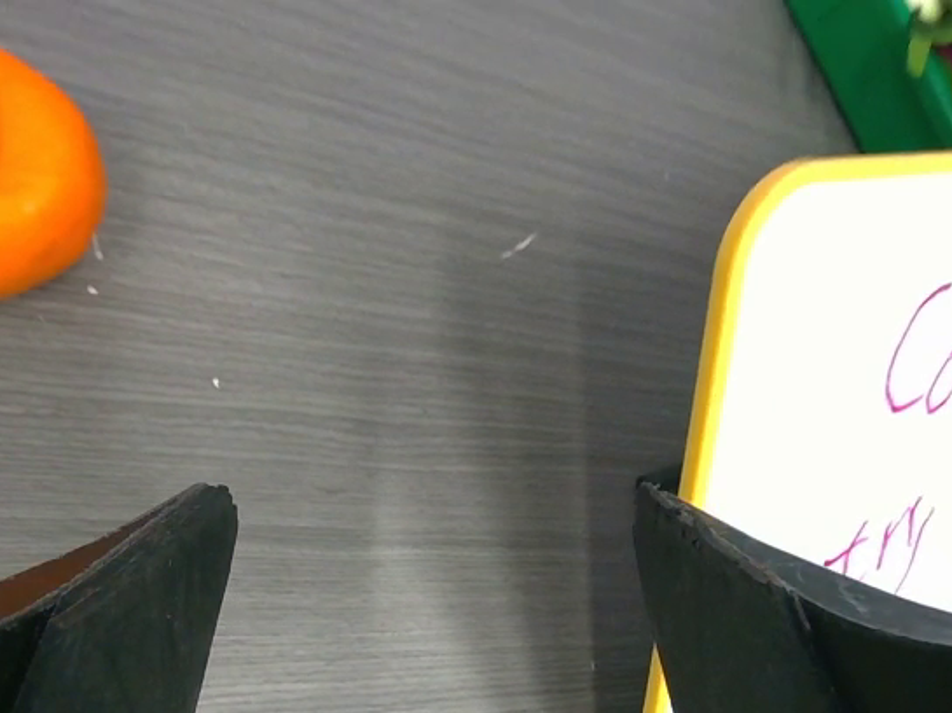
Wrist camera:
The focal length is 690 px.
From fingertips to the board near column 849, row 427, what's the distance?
approximately 15.2 centimetres
